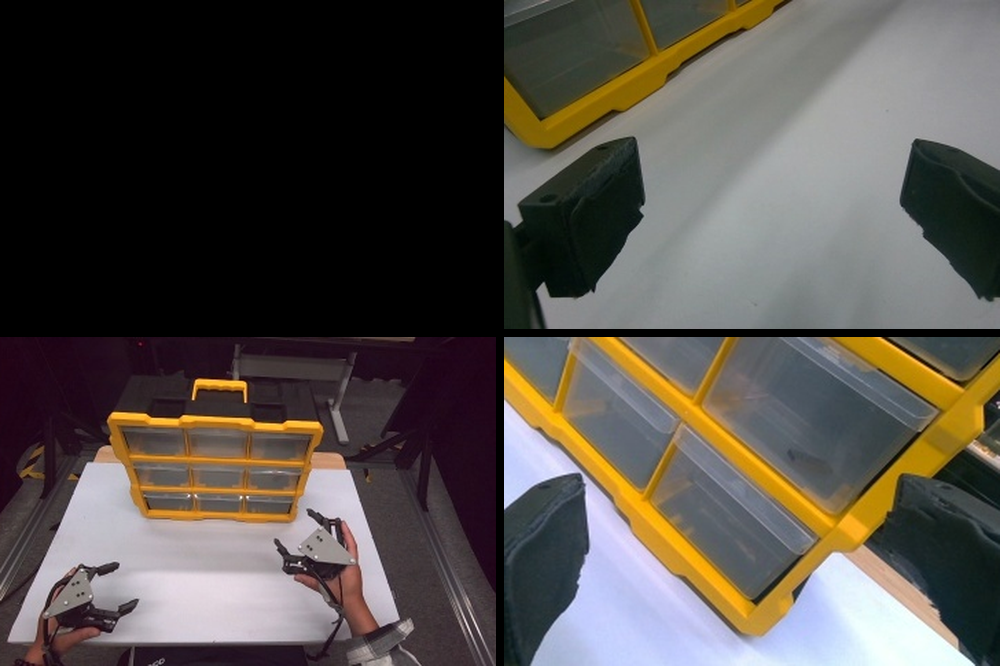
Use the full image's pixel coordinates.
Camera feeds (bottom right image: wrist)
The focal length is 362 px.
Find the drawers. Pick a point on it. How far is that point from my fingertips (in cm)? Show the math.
Where the fingertips would meet: at (736, 494), depth: about 11.2 cm
Drawers: at (731, 508), depth: about 24.9 cm
Ahead = object depth - fingertip depth = 24.9 - 11.2 = 13.7 cm
Right of the fingertips: about 0.7 cm
Down from the fingertips: about 2.0 cm
Distance = sqrt(ahead^2 + right^2 + down^2) = sqrt(13.7^2 + 0.7^2 + 2.0^2) = 13.9 cm
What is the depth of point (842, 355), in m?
0.183
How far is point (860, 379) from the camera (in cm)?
17.9
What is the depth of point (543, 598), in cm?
7.3
